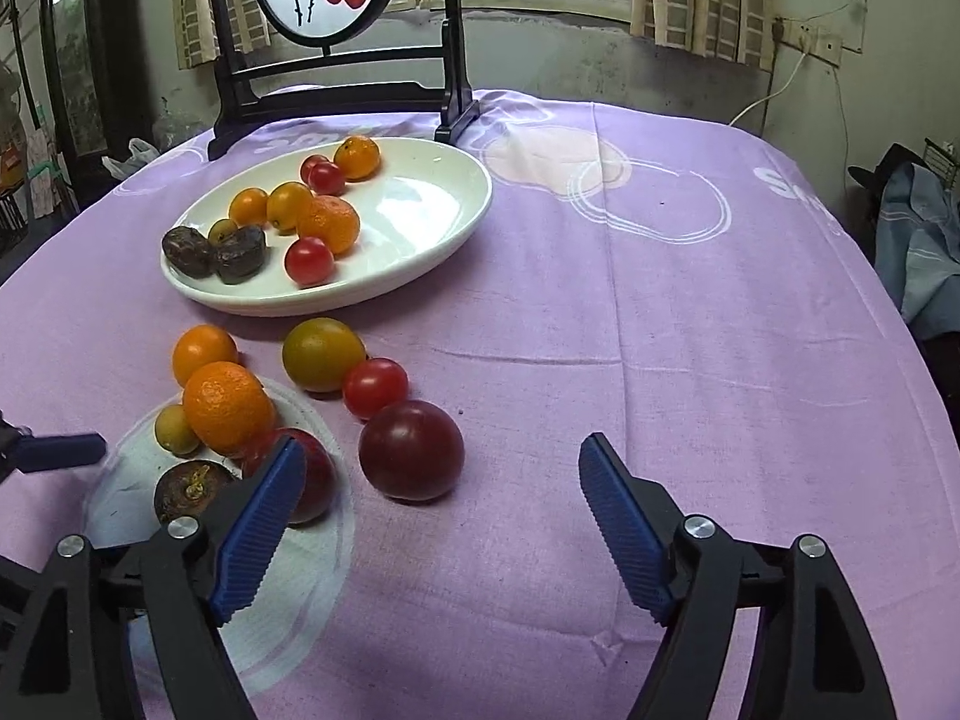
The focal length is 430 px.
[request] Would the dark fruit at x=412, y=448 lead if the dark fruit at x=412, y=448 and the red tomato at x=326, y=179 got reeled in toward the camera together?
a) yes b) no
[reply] a
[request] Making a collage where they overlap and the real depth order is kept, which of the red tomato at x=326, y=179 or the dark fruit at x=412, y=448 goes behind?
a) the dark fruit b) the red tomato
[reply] b
